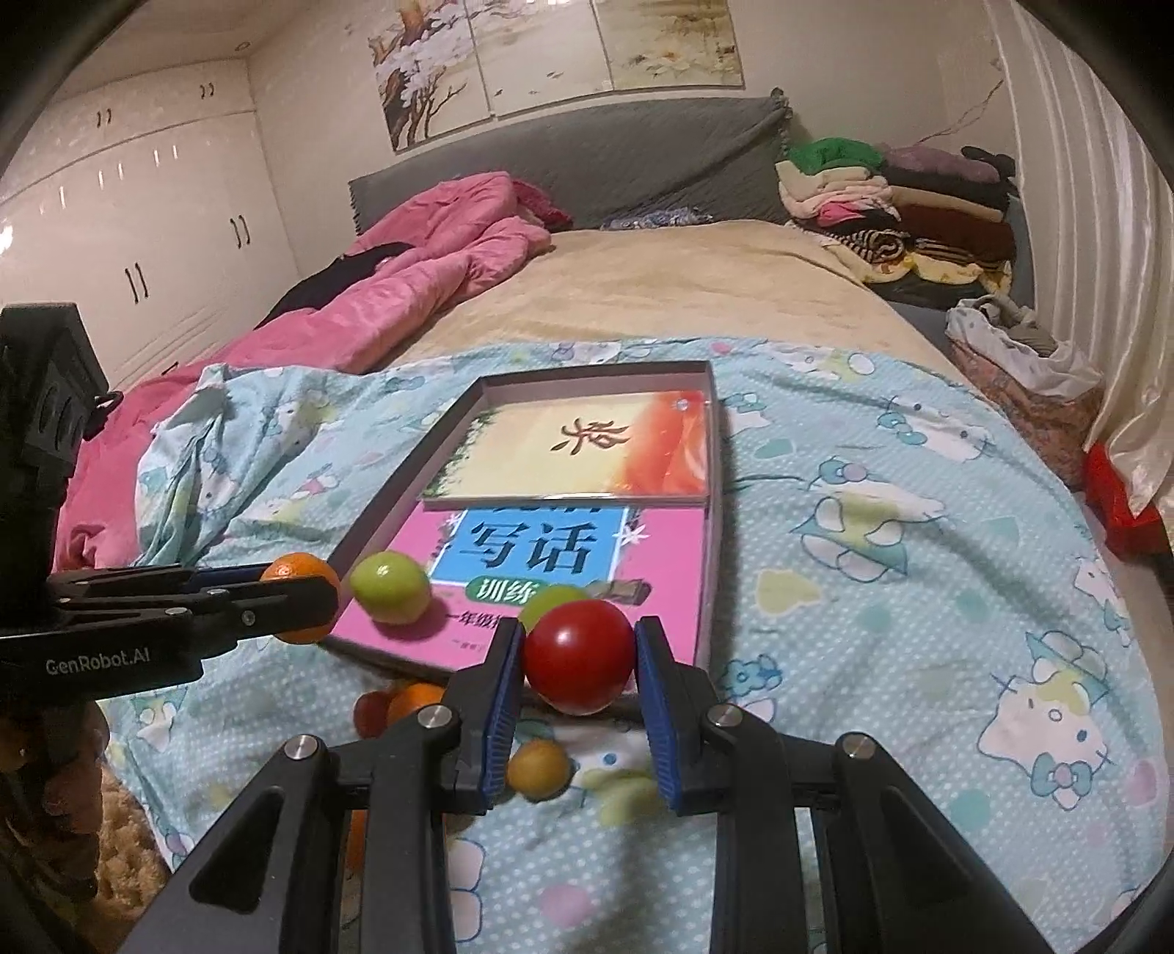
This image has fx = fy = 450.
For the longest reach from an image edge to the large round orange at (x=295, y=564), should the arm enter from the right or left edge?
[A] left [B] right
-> B
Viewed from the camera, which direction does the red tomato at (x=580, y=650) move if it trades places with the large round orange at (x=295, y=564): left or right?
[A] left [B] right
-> A
